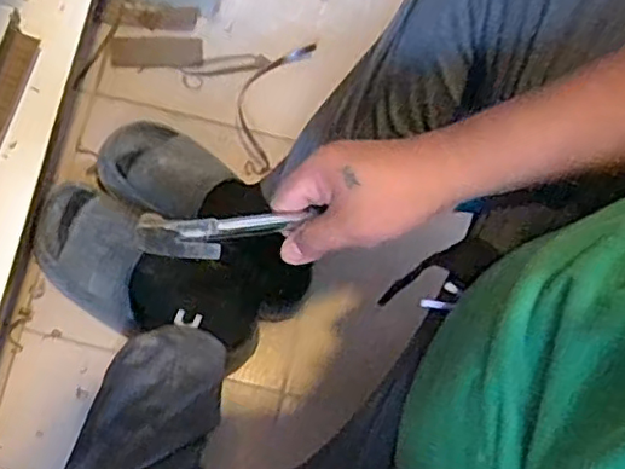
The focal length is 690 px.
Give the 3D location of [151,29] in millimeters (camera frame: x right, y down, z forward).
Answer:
(-208, -260, 894)

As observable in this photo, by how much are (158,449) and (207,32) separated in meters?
0.571

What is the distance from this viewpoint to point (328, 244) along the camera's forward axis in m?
0.476

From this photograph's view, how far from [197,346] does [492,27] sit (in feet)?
1.201

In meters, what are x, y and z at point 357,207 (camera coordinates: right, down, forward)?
(0.026, -0.016, 0.462)

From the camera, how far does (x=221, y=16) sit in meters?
0.916

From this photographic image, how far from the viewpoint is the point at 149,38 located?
34.97 inches

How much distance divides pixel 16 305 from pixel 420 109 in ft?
1.559

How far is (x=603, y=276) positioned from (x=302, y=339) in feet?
1.603

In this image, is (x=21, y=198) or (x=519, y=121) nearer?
(x=519, y=121)

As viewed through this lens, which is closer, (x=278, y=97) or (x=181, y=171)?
(x=181, y=171)

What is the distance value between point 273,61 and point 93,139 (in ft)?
0.807

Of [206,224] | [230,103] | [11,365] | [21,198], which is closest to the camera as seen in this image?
[206,224]

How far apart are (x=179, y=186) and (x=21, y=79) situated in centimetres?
19.4

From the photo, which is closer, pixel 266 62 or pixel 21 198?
pixel 21 198

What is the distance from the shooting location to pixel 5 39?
2.141 ft

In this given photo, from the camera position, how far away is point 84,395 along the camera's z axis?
2.407 feet

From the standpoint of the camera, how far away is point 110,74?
860 mm

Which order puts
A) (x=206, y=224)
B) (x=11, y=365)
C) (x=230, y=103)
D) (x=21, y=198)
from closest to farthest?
(x=206, y=224) < (x=21, y=198) < (x=11, y=365) < (x=230, y=103)

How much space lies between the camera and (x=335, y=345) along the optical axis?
0.814 meters

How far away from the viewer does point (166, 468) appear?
52.6cm

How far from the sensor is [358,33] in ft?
3.030

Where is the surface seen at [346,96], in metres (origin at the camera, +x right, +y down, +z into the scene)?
(0.026, -0.127, 0.684)
